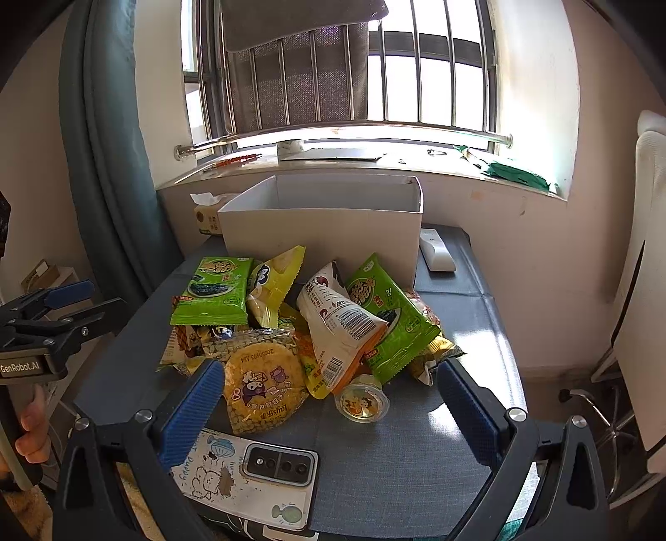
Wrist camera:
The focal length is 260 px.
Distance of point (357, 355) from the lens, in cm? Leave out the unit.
20.6

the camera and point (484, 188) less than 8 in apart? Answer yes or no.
No

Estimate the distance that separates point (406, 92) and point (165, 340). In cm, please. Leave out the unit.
100.4

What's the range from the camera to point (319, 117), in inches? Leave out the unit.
32.6

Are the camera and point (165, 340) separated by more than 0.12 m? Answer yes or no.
Yes

